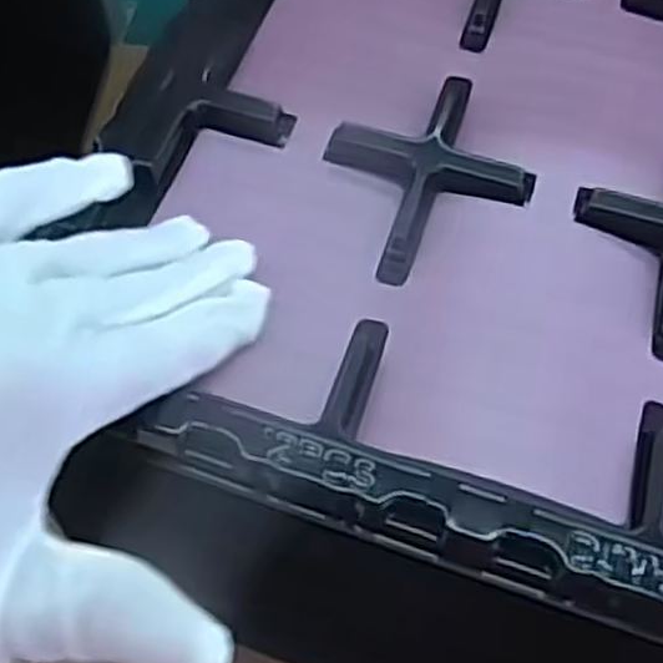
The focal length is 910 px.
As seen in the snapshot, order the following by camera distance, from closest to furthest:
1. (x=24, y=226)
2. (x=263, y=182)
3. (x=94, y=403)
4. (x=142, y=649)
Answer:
(x=142, y=649) → (x=94, y=403) → (x=24, y=226) → (x=263, y=182)

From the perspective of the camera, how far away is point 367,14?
329 millimetres

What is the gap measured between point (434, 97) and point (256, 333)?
0.111 metres

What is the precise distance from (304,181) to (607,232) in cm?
9.6

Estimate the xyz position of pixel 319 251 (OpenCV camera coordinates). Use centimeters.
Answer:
(-0.4, -2.5, 27.9)

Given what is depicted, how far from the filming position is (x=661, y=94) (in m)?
0.313

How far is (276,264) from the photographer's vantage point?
275mm

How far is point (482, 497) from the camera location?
0.756ft

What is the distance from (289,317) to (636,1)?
0.608 ft

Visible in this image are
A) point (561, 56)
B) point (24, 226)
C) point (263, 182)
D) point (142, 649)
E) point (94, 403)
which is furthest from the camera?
point (561, 56)

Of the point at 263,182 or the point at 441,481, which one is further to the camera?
the point at 263,182

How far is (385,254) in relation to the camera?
0.278 metres

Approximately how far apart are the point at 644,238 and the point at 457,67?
0.091 meters

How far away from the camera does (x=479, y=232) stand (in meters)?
0.279

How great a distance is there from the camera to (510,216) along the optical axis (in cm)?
28.2

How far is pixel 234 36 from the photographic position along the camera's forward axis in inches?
12.57

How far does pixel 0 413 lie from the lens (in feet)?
0.636

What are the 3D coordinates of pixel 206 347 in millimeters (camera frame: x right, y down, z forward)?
(-34, 4, 246)

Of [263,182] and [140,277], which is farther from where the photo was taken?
[263,182]

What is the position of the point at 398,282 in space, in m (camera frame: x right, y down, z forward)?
(0.020, -0.015, 0.274)

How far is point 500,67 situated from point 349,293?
0.109 meters

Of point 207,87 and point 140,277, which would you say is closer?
point 140,277

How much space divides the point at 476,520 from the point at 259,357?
0.073 m
